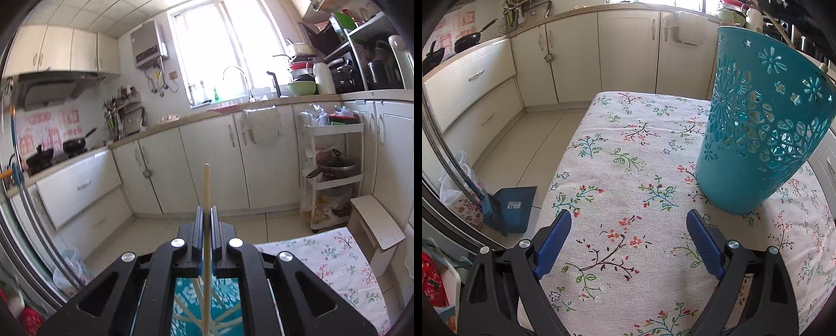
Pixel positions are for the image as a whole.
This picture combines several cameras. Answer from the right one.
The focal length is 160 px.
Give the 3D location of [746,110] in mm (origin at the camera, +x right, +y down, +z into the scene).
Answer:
(78, -38, 79)

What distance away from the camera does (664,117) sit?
0.837 feet

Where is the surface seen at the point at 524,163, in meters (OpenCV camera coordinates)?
(-0.595, -0.028, 0.775)

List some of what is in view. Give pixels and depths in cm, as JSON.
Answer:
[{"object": "floral tablecloth", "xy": [618, 181], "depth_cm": 16.9}, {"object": "teal basket", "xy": [756, 144], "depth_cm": 8.2}]

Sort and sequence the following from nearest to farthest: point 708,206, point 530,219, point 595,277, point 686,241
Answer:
point 595,277 < point 686,241 < point 708,206 < point 530,219

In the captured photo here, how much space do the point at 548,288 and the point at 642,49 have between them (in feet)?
3.48

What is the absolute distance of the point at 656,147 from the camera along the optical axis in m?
0.21

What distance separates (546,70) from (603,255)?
121.2 cm

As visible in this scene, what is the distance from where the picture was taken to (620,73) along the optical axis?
0.89 m

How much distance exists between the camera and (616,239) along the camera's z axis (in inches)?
5.01

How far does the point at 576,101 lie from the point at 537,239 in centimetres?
118.9

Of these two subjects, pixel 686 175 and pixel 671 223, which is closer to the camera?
pixel 671 223

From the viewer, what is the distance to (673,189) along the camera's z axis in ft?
0.54

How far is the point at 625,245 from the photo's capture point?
124 millimetres

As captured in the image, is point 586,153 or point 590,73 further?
point 590,73

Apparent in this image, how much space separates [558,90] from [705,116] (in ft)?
3.61

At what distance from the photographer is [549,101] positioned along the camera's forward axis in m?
1.07

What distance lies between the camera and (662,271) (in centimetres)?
10.8
